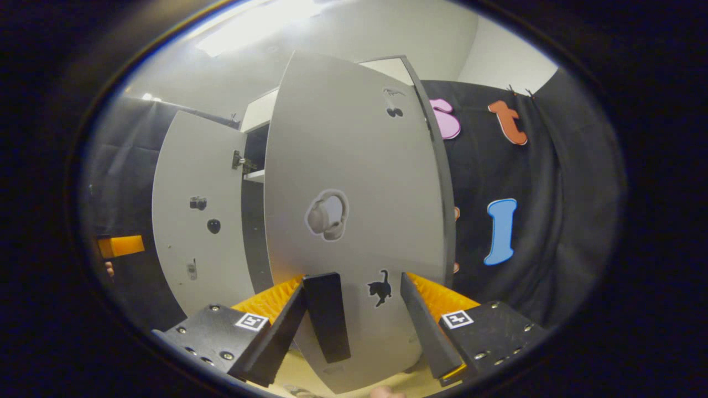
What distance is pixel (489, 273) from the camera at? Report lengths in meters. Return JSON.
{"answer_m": 0.501}
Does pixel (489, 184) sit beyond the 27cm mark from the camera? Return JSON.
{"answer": true}
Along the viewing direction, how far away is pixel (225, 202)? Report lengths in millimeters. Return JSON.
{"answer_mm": 361}
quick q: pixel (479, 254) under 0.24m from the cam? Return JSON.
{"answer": false}
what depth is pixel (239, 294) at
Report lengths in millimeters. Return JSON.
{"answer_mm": 340}
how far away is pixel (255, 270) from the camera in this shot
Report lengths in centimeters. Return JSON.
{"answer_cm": 43.3}
